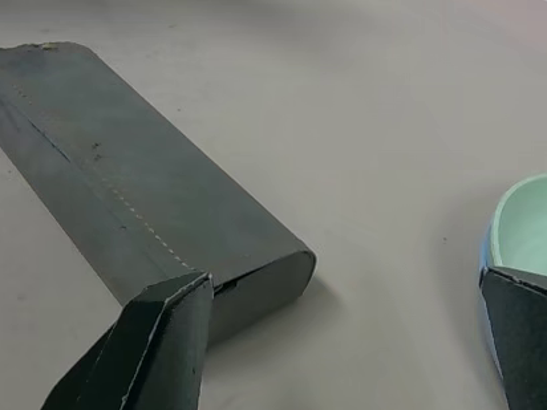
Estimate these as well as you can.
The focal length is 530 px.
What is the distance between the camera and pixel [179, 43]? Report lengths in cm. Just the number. 32.6
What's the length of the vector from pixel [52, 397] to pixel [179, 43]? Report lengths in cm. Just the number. 29.0
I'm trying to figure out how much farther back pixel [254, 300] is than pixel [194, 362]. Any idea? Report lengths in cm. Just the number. 7.2
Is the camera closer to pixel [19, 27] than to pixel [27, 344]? No.
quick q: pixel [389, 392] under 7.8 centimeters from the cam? No.
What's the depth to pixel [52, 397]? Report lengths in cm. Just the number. 6.4
